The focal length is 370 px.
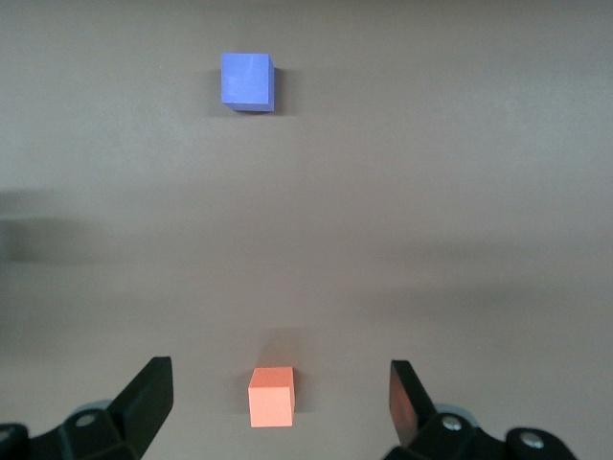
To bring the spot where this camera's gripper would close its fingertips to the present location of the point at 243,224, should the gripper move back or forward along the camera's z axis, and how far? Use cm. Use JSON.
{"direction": "forward", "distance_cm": 38.4}

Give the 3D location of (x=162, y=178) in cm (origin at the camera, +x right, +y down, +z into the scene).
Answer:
(-21.4, -7.7, 53.9)

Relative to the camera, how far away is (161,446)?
2.011 feet

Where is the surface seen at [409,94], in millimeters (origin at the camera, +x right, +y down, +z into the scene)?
(140, -191, 514)

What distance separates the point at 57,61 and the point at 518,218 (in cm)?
69.5

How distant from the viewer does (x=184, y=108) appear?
52.2 centimetres

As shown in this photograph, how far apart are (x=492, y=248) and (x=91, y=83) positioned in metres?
0.63

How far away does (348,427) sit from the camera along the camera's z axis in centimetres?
60.2

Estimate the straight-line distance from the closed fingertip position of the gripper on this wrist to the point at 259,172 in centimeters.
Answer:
40.3

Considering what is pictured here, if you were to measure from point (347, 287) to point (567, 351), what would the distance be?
36.1cm

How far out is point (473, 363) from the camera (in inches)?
22.81

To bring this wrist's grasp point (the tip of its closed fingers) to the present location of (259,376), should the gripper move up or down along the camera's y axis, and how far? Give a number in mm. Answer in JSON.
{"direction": "down", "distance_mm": 162}

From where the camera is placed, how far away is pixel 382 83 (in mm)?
512

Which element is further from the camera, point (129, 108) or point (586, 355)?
point (586, 355)

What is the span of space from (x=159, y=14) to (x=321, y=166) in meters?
0.30

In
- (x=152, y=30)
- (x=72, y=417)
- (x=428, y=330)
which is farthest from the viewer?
(x=428, y=330)

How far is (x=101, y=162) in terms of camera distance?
21.10 inches

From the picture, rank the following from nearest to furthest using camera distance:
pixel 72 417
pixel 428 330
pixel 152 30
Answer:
pixel 72 417, pixel 152 30, pixel 428 330

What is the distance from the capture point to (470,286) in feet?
1.83

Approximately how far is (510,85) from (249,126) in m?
0.37

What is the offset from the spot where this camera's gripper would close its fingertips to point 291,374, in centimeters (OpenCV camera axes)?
(-1.6, 16.1, 40.8)

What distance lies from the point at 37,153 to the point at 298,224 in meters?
0.39

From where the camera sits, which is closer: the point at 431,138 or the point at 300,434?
the point at 431,138

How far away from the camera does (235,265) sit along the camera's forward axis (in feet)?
1.83

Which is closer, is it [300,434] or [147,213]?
[147,213]

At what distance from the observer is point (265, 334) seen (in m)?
0.58

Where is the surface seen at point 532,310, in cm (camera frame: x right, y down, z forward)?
(34.2, 12.2, 56.4)
